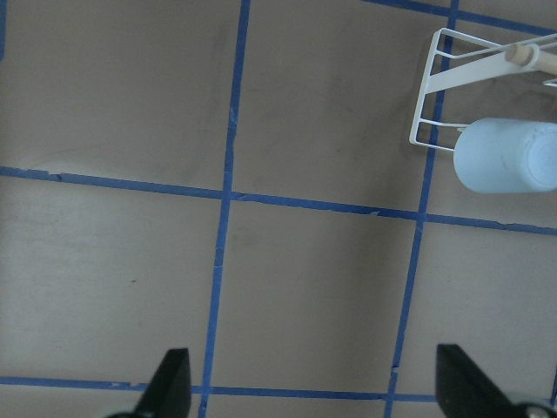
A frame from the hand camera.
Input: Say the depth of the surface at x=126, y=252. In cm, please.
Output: I'd estimate 45.8 centimeters.
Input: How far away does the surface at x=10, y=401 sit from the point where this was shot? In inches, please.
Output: Somewhere near 18.3 inches.
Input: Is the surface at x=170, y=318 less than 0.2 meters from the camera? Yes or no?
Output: No.
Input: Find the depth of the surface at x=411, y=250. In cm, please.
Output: Around 50.3 centimeters.
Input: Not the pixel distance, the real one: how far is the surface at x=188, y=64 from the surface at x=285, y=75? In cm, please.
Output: Roughly 10.7 centimeters in a straight line.
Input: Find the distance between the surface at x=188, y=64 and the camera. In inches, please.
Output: About 17.2 inches.
